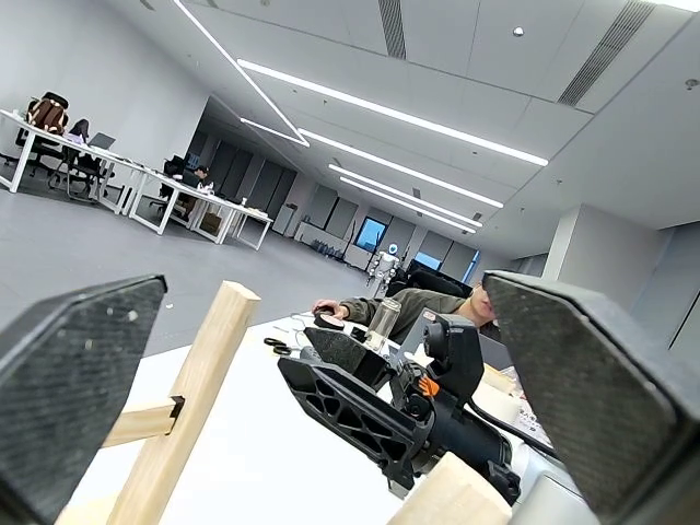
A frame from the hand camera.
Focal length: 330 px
1. If you stretched a string from the surface at x=683, y=62 straight to the surface at x=622, y=51, how long would it be? Answer in centimeters. Number only.
31
2. From where this photo was taken, how far away is the surface at x=665, y=46? Answer in centimeters. Number only.
173
3. distance from camera to the surface at x=233, y=304? Answer in centimeters. Number only.
21
4. How far is the surface at x=665, y=46 from the surface at x=404, y=301? Answer in centimeters. Number only.
202
